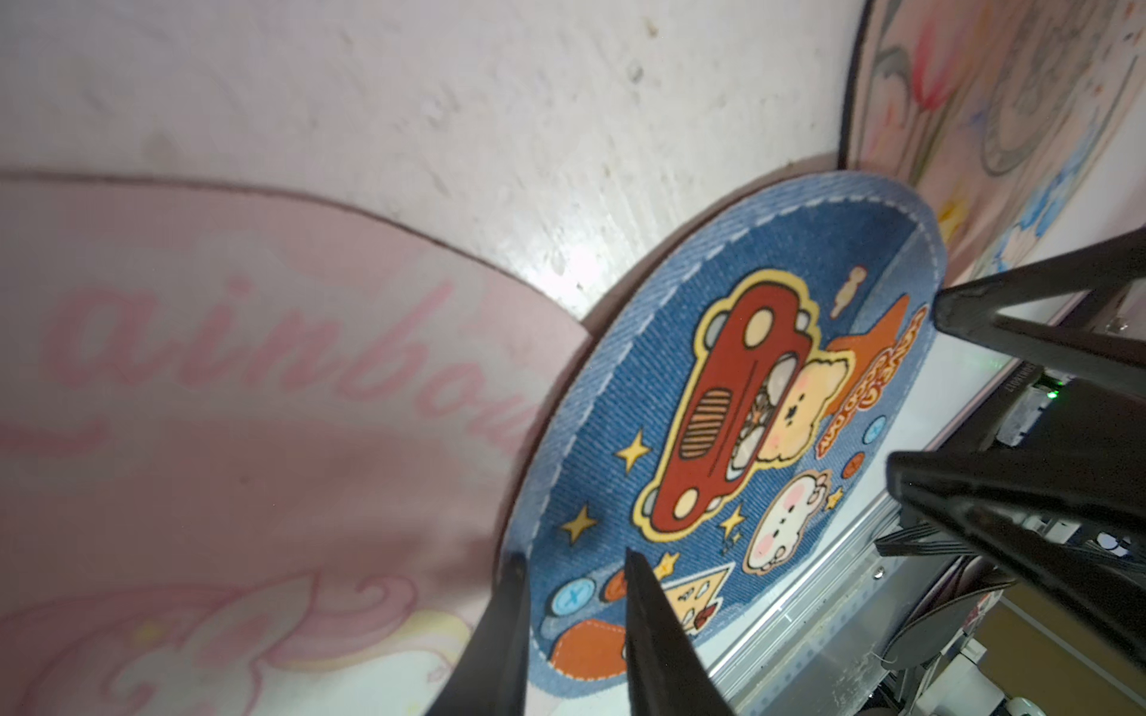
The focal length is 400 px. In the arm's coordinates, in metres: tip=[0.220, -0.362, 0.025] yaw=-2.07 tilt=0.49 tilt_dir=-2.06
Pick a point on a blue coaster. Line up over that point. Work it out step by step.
Blue coaster: pixel (713, 372)
Going straight down, the gripper lands at: (561, 559)
Offset right in the image ~ 0.043 m
Offset up in the image ~ 0.038 m
Image right, in the arm's axes = (cos(yaw), sin(yaw)) = (cos(-2.07), sin(-2.07)) = (-0.479, -0.878)
Image up, in the arm's axes = (-sin(yaw), cos(yaw)) = (0.878, -0.479)
Move = offset right * image right + offset up * image up = 0.043 * (-0.479, -0.878) + 0.038 * (0.878, -0.479) = (0.013, -0.056) m
Target = tip + move = (0.220, -0.362) + (0.013, -0.056) = (0.233, -0.418) m
Distance to move = sqrt(0.013**2 + (-0.056)**2) = 0.057 m
Lined up before the move (within 0.02 m)? 0.057 >= 0.02, so no
